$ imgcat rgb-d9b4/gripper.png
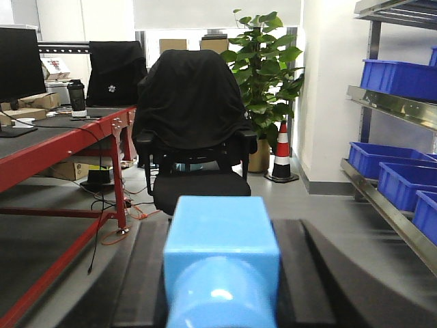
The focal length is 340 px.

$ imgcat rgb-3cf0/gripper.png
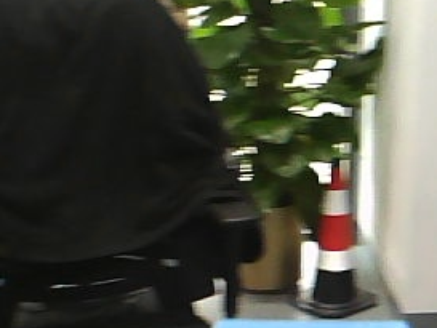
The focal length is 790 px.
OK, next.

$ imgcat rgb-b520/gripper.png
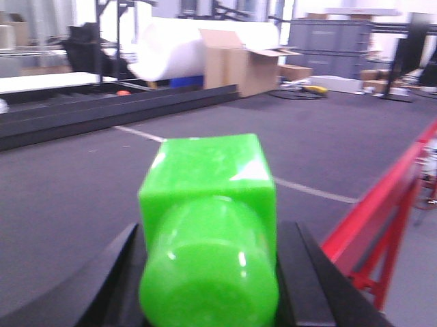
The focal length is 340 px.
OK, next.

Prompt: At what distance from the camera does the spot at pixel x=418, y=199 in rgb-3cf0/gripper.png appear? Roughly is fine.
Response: 224 cm.

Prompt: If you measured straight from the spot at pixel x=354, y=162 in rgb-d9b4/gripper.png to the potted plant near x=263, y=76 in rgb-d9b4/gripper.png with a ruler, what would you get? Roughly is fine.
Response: 110 cm.

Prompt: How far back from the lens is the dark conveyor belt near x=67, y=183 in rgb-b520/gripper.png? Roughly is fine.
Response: 78 cm.

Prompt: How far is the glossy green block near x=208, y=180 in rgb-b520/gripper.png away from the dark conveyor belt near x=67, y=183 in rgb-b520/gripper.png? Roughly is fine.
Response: 77 cm.

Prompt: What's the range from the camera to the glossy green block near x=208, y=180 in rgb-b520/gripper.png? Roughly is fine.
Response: 10 cm.

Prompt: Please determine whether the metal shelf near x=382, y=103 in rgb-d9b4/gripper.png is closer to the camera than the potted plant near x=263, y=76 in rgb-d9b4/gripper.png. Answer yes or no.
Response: Yes.

